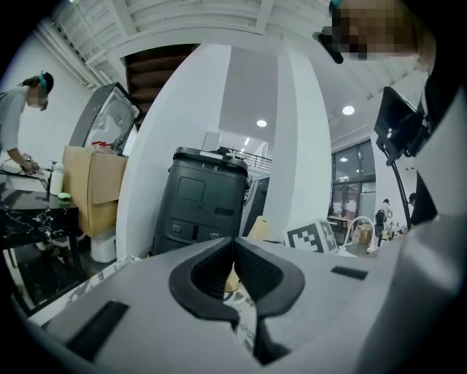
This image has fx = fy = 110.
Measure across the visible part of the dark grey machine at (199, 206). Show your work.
True span ≈ 51.5 cm
Edges: (161, 198), (241, 215)
Apparent span = √((241 - 161)² + (215 - 198)²) = 82 px
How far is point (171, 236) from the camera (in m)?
0.579
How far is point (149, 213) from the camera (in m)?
0.694
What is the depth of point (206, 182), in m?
0.637
